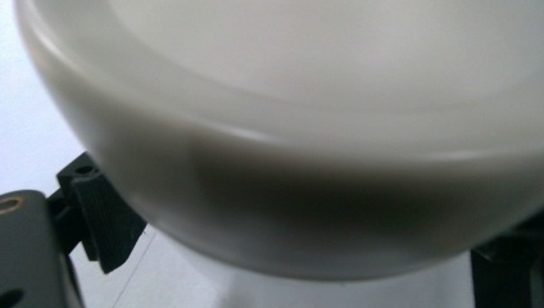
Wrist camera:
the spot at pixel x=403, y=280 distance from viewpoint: 0.174 meters
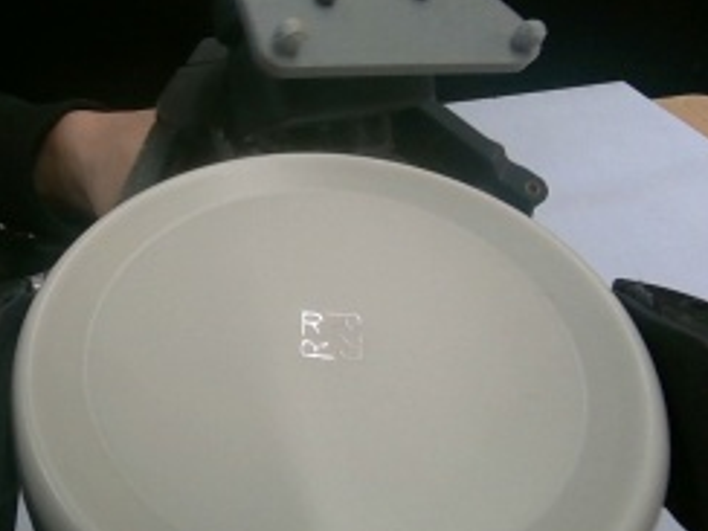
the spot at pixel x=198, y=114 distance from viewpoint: 0.162 meters
